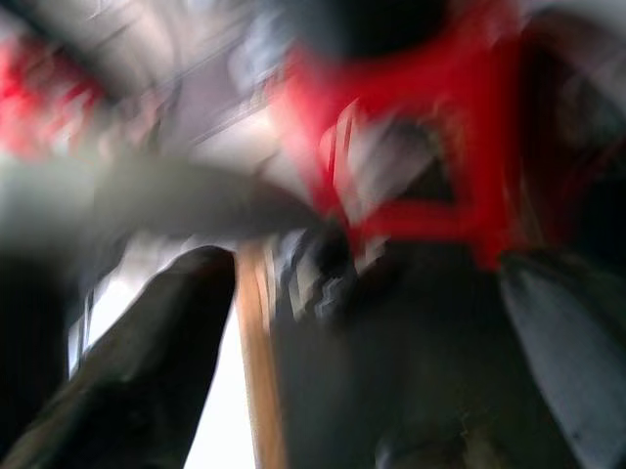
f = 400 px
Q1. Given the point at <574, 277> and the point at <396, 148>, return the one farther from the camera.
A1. the point at <396, 148>

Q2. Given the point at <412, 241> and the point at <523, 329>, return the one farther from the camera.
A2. the point at <412, 241>

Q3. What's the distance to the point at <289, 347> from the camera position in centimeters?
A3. roughly 85.3 cm

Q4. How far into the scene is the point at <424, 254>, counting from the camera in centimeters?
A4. roughly 83.7 cm

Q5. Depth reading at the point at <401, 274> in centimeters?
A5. roughly 81.8 cm

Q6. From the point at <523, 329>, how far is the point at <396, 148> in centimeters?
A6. roughly 84.0 cm

